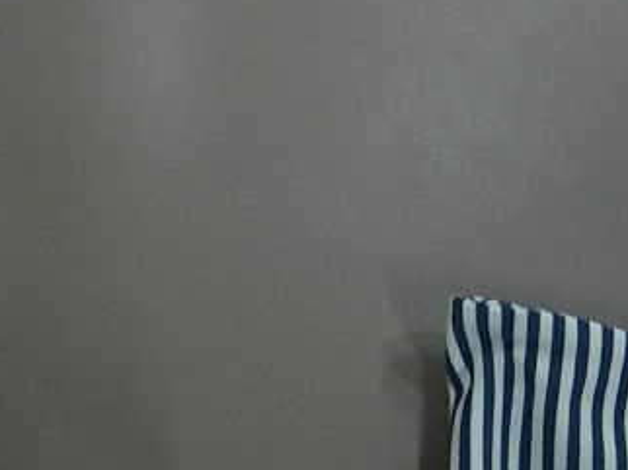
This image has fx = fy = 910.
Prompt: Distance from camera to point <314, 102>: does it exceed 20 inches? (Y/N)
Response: N.

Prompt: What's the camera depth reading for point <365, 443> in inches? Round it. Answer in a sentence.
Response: The distance between the camera and point <365, 443> comes out to 10 inches.

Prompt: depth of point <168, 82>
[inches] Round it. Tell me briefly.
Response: The depth at point <168, 82> is 11 inches.

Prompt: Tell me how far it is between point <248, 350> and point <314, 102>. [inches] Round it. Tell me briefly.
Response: Point <248, 350> and point <314, 102> are 3 inches apart.

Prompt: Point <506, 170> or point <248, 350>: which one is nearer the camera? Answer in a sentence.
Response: When point <506, 170> and point <248, 350> are compared by distance to the camera, the closer is point <248, 350>.

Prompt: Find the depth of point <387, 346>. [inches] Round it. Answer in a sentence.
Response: Relative to the camera, point <387, 346> sits at a depth of 10 inches.

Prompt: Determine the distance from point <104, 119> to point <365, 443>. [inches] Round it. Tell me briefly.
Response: Straight-line distance, point <104, 119> to point <365, 443>: 5 inches.

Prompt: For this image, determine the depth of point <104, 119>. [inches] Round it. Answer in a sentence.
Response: The distance between the camera and point <104, 119> comes out to 10 inches.

